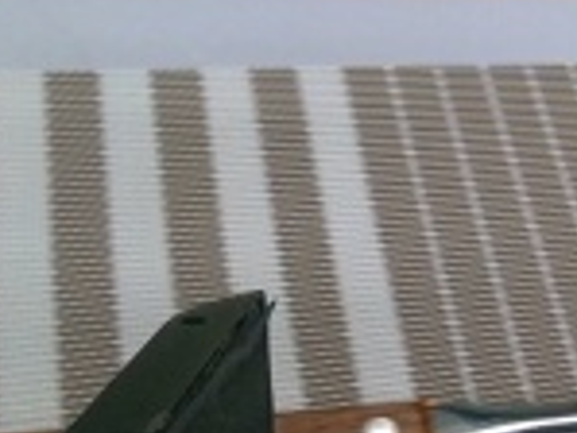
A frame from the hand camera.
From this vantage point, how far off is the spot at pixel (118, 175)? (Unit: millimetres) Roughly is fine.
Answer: 192 mm.
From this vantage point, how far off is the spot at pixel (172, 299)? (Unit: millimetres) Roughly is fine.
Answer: 177 mm.
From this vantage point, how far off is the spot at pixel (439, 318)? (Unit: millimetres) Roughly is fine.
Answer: 178 mm.
